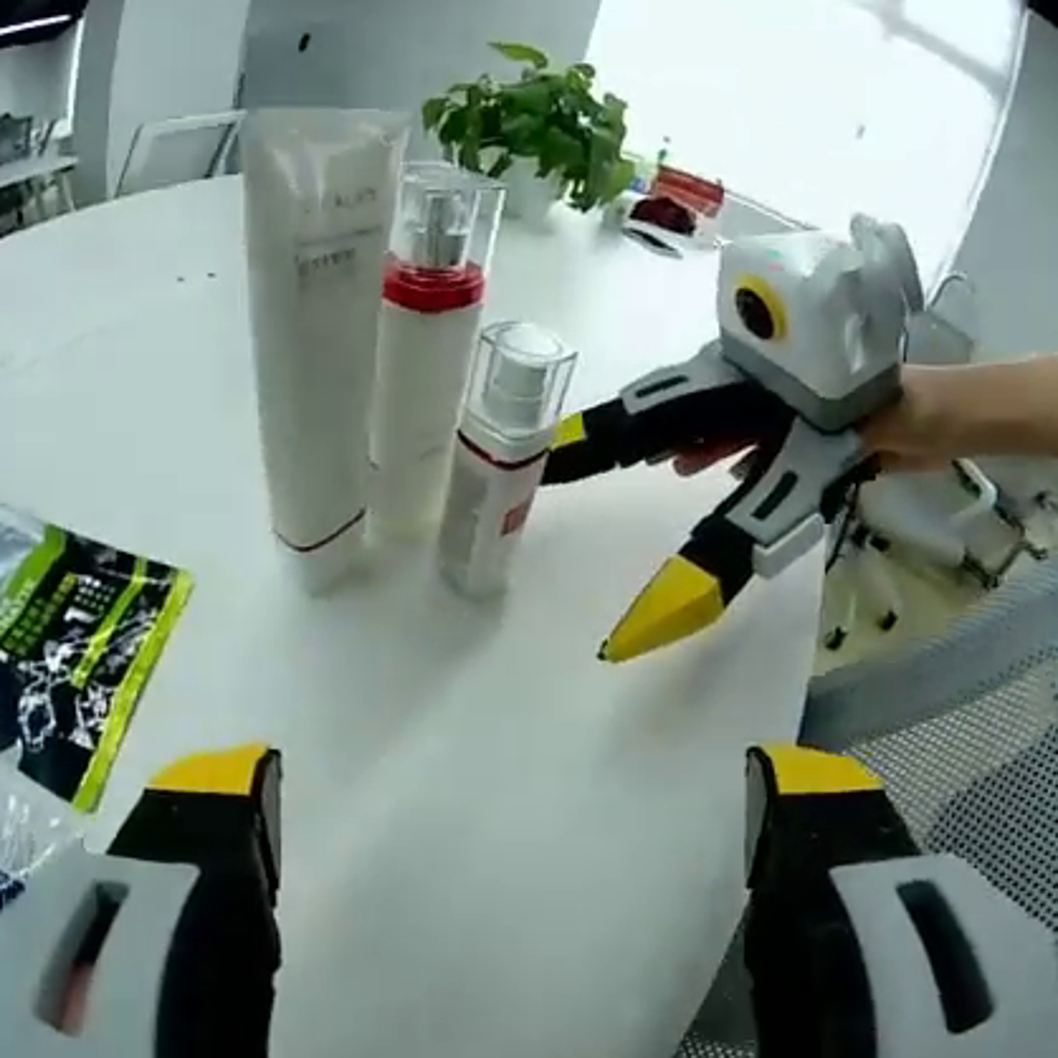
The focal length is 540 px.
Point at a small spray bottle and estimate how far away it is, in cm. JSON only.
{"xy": [520, 368], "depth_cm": 17.0}
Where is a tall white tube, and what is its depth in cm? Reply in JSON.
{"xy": [317, 165], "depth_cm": 11.4}
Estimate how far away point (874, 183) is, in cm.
151.8
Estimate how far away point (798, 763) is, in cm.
8.9
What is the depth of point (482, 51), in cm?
185.4
